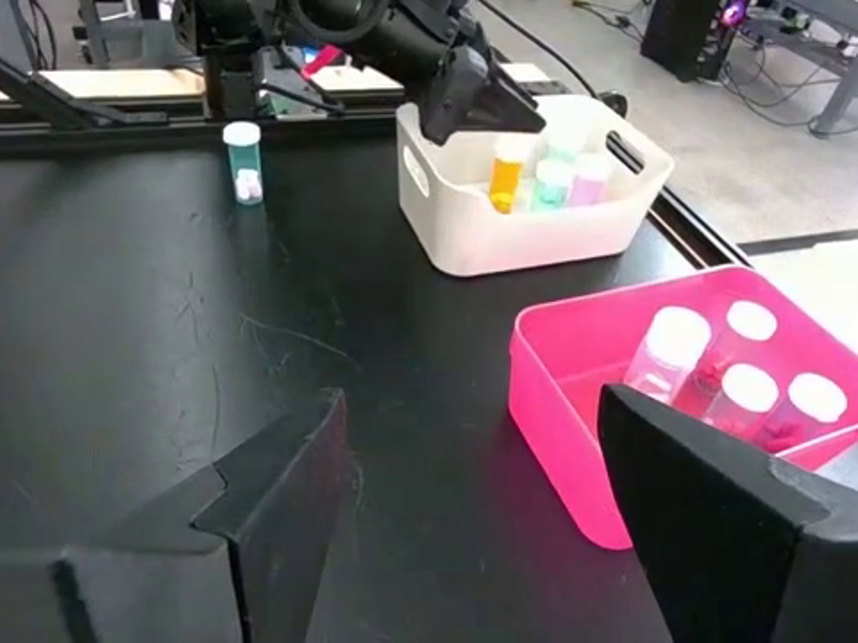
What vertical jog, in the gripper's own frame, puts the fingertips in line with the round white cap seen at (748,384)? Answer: 8.5 cm down
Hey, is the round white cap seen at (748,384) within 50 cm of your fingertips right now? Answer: yes
